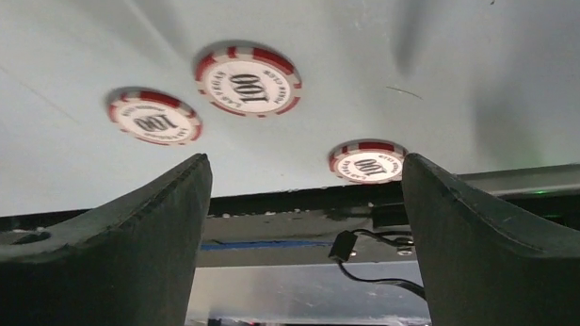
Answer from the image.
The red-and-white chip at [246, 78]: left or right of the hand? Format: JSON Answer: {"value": "left"}
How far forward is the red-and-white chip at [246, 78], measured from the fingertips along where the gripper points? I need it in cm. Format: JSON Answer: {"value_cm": 2.4}
